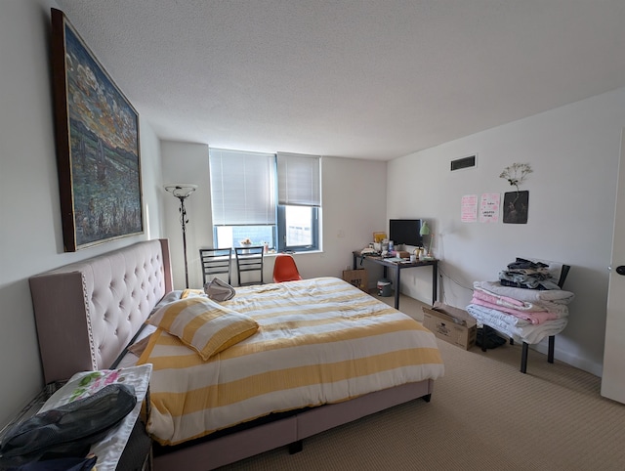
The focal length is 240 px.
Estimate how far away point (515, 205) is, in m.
2.650
